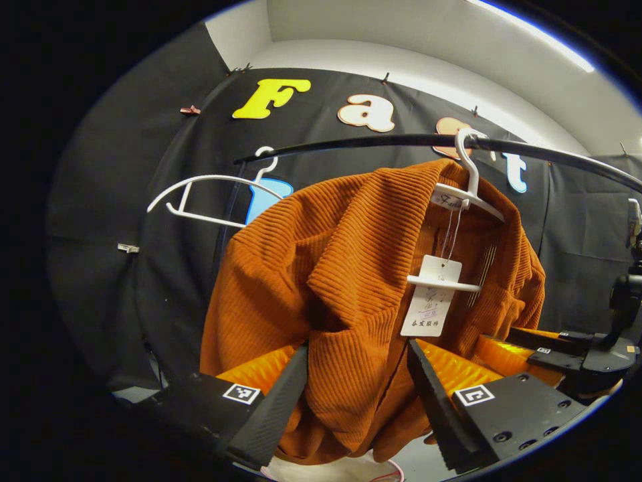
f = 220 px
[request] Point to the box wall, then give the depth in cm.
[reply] I can't find the box wall in this picture.
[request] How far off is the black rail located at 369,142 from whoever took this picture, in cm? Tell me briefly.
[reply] The camera is separated from the black rail located at 369,142 by 24.6 cm.
